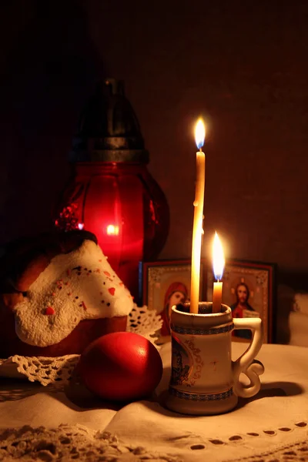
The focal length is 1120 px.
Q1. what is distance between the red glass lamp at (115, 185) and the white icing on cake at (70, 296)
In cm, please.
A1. My estimate is 15.9cm.

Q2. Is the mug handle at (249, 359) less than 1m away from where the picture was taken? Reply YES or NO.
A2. YES

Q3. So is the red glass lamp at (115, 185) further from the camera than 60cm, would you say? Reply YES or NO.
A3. YES

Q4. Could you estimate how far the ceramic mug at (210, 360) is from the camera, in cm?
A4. The ceramic mug at (210, 360) sits about 72.6cm away.

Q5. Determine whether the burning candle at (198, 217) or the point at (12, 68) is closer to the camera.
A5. the burning candle at (198, 217)

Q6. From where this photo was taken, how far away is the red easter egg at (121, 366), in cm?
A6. It's roughly 73.0cm from the lens.

